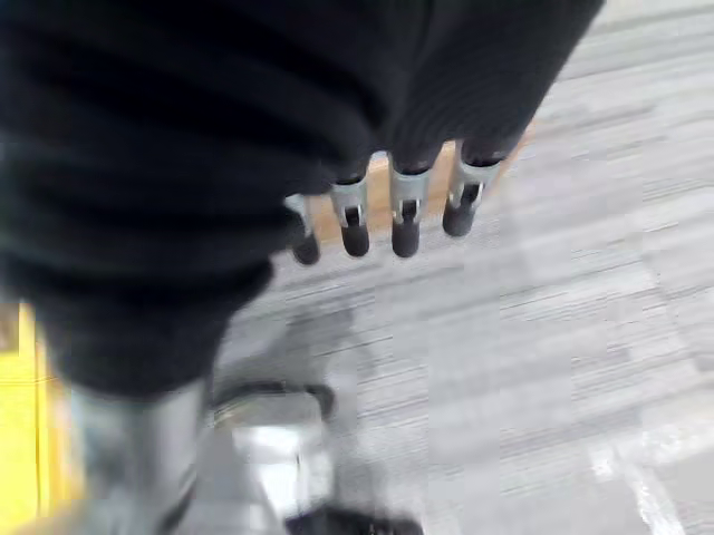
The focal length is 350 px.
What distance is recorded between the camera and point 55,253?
6.2 centimetres

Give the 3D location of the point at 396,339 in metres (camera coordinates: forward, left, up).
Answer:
(0.590, -0.095, -0.092)

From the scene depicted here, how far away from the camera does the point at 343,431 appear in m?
0.56

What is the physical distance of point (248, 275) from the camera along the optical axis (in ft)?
0.29

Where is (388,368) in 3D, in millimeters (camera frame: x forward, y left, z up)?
(579, -80, -138)

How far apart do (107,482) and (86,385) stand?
9.0cm

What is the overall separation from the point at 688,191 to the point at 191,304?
2.887 feet

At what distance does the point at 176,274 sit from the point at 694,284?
81.2 cm

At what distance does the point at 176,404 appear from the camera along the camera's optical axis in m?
0.12

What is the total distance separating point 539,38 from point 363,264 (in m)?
0.56

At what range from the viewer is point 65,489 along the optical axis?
1.183 ft

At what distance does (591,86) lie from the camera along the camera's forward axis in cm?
70.0

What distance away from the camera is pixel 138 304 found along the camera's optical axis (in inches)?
3.12

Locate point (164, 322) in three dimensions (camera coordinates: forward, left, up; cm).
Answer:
(8.1, 4.0, -0.9)

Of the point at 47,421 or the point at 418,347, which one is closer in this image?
the point at 47,421

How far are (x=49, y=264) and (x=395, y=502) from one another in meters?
0.59

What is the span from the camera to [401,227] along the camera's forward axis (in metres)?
0.16

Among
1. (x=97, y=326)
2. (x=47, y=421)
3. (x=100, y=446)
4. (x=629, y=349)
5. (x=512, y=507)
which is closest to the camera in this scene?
(x=97, y=326)

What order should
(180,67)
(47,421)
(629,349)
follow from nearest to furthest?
1. (180,67)
2. (47,421)
3. (629,349)

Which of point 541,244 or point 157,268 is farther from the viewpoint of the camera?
point 541,244

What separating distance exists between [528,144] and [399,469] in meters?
0.62

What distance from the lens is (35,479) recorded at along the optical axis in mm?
338
